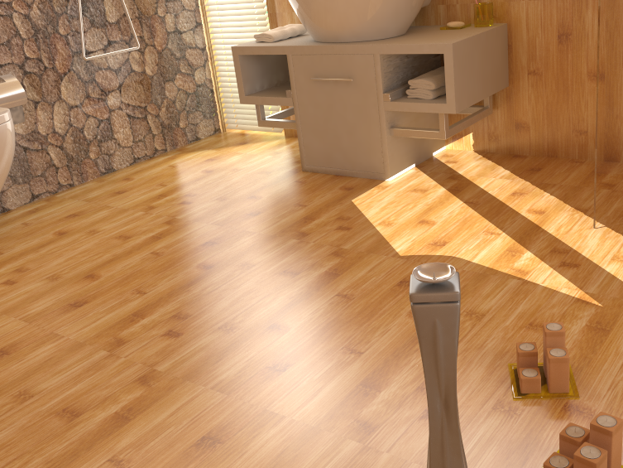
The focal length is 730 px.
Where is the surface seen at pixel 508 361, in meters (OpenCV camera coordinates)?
(0.47, 0.30, 1.73)

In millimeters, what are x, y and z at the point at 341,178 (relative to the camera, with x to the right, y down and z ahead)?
(132, -244, 3228)

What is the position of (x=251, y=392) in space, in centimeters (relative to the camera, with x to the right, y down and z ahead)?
(-14, 38, 175)

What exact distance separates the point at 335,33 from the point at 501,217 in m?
1.07

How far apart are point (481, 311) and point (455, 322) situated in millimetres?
879

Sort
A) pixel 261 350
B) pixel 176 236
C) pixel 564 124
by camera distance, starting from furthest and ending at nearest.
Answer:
pixel 564 124 > pixel 176 236 > pixel 261 350

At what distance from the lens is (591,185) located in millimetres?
2762

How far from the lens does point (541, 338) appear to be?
1807 mm

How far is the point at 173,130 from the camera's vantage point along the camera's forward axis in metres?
4.02

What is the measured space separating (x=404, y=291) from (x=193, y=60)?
94.9 inches

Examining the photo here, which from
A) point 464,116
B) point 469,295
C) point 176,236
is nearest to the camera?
point 469,295

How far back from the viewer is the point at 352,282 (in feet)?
7.36

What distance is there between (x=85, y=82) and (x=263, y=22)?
3.17 feet

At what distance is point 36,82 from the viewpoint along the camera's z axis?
3.36 m

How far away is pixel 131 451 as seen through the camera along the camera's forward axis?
1604mm

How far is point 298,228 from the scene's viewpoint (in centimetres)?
273

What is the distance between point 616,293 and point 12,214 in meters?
2.55

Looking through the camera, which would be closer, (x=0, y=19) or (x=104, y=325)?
(x=104, y=325)

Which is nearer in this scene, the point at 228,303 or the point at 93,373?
the point at 93,373

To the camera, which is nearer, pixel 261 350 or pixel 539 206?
pixel 261 350

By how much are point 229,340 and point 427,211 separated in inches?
41.1

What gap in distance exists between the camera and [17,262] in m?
2.76

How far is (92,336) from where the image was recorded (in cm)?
213
